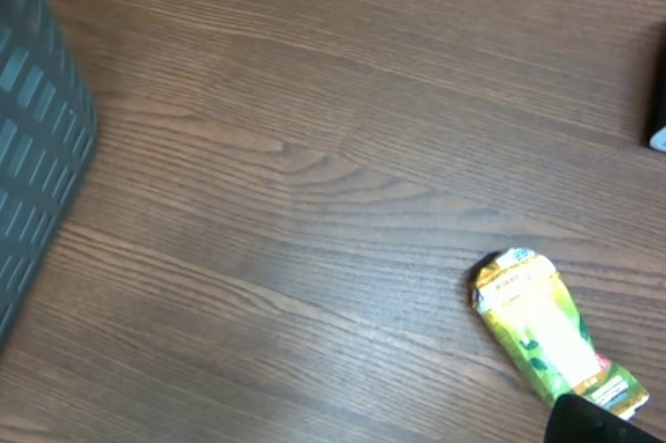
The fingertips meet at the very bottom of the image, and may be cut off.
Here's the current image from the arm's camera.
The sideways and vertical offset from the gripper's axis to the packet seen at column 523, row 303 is 0.198m right and 0.143m down.
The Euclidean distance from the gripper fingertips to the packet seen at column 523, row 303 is 0.356m.
